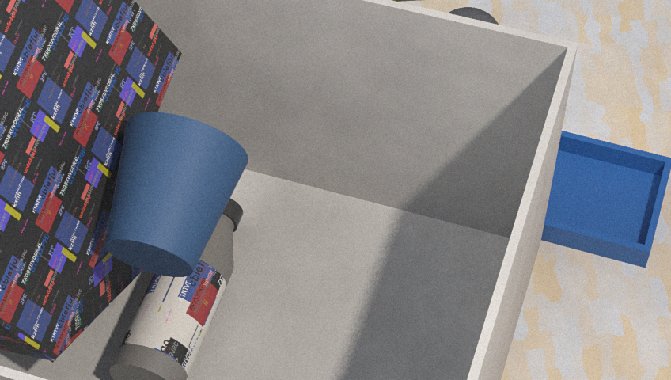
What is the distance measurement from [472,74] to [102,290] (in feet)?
0.91

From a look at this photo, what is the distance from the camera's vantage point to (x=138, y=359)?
87.8 cm

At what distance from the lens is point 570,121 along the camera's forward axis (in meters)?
1.04

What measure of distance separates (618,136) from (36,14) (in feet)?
1.56

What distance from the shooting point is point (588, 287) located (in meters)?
0.96

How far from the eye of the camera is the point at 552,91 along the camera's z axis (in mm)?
835

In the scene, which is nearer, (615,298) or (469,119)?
(469,119)

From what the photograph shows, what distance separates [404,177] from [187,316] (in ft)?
0.60

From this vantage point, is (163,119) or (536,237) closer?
(163,119)

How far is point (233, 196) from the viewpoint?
1.01 m

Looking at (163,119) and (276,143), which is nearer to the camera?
(163,119)

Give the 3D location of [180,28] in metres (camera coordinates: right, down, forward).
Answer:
(-0.103, -0.108, 0.904)

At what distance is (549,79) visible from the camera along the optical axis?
827 mm

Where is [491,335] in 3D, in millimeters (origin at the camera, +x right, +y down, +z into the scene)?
(80, 75, 699)

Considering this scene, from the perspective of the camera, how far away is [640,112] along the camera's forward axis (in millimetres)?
1045

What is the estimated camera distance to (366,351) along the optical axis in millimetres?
932

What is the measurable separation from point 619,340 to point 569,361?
0.129ft
